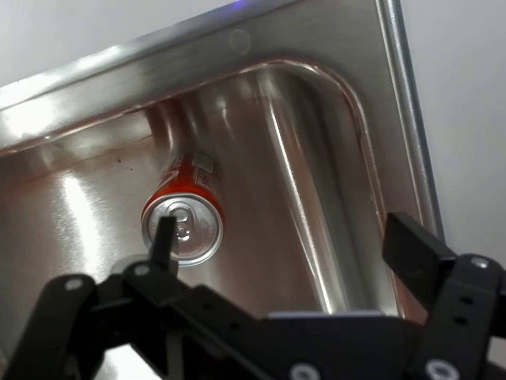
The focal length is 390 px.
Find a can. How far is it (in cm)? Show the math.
Location: (185, 198)
Endpoints: (142, 211), (221, 207)
Apparent size = sqrt((221 - 142)^2 + (211 - 207)^2) = 79 px
True size: about 5.1 cm
Depth = focal length * true size / apparent size = 390 * 5.1 / 79 = 25.2 cm
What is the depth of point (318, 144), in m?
0.297
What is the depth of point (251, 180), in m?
0.330
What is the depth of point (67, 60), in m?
0.214
